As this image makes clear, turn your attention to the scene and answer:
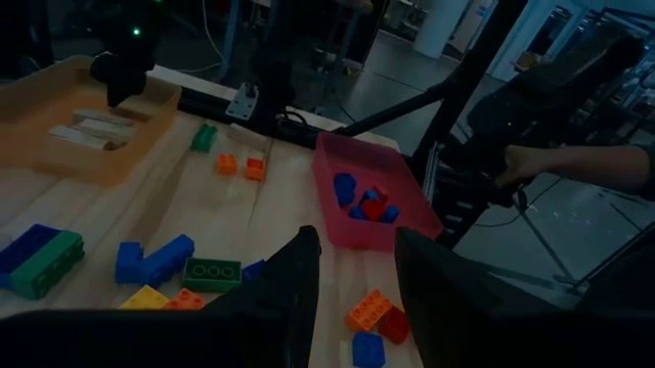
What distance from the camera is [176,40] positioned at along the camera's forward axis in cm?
314.6

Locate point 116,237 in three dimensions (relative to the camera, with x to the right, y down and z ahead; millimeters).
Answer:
(-261, 62, 401)

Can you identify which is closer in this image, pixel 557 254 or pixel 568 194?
pixel 557 254

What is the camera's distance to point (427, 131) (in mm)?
724

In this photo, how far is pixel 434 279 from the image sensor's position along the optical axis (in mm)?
76

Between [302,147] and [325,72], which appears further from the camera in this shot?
[325,72]

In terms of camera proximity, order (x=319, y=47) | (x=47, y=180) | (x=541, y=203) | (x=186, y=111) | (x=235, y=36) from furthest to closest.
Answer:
(x=319, y=47), (x=541, y=203), (x=235, y=36), (x=186, y=111), (x=47, y=180)

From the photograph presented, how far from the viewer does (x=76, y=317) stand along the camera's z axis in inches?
1.36

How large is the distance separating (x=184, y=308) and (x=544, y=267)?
2591 mm

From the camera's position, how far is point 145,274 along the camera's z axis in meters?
0.347

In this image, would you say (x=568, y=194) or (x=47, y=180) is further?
(x=568, y=194)

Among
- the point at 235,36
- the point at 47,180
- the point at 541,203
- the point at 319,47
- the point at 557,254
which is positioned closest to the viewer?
the point at 47,180

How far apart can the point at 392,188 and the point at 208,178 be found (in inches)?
14.40

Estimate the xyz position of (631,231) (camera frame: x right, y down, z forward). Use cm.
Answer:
(308.9, 45.6, 334.8)

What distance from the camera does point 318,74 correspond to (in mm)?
3705

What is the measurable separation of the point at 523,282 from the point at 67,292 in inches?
92.32

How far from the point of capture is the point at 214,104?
707 millimetres

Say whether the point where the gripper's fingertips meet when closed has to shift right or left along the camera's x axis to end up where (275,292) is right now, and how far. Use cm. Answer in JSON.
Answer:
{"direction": "left", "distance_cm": 2.0}

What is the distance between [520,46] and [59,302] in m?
5.784

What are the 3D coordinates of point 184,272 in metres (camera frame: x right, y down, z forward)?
(-0.164, 0.096, 0.372)

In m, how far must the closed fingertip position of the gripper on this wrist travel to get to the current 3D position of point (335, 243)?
0.413

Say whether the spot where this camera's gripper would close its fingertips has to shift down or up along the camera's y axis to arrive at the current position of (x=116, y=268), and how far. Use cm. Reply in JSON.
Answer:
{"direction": "down", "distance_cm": 6.7}

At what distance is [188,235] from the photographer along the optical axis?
0.440m

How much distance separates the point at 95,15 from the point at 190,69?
255.5 centimetres

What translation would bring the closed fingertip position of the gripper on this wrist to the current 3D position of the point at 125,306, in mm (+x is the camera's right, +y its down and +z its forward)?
(-211, 98, 212)

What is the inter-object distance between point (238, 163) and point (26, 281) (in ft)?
1.144

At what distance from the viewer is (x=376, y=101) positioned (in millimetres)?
3645
